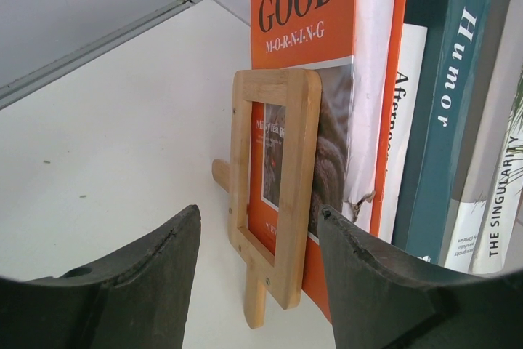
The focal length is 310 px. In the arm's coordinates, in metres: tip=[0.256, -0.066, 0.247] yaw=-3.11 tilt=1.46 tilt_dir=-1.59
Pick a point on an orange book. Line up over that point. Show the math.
Orange book: pixel (322, 35)
Spot straight below the gripper: (175, 302)
Error right in the picture ≈ 0.038 m
Error up in the picture ≈ 0.131 m
Picture right, in the arm's axes = (cos(yaw), sin(yaw)) = (cos(-3.11), sin(-3.11)) = (-1.000, -0.032)
Picture up, in the arm's axes = (-sin(yaw), cos(yaw)) = (0.032, -1.000)
Move = error right × picture right + error up × picture up = 0.038 × (-1.000, -0.032) + 0.131 × (0.032, -1.000) = (-0.034, -0.132) m
Goal = tip + move = (0.256, -0.066) + (-0.034, -0.132) = (0.222, -0.198) m
Length of the move = √((-0.034)² + (-0.132)²) = 0.136 m
Lined up before the move (within 0.02 m)? 0.136 ≥ 0.02, so no
